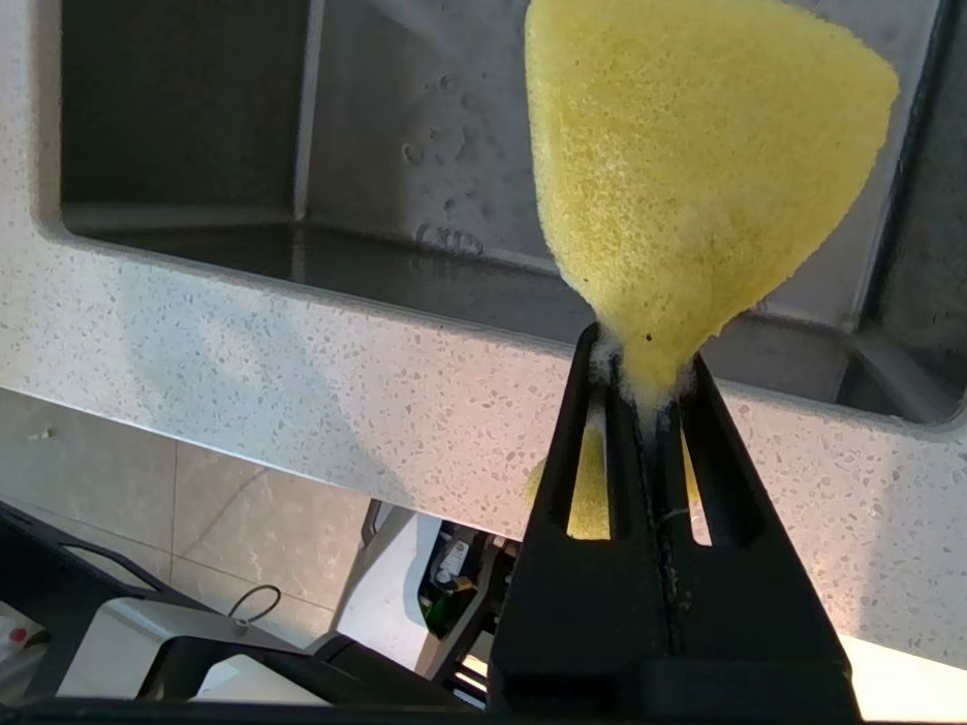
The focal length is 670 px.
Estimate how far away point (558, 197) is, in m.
0.099
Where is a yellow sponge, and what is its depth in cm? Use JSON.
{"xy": [709, 99], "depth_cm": 9.3}
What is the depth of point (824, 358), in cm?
40.3
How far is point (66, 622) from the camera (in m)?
0.449
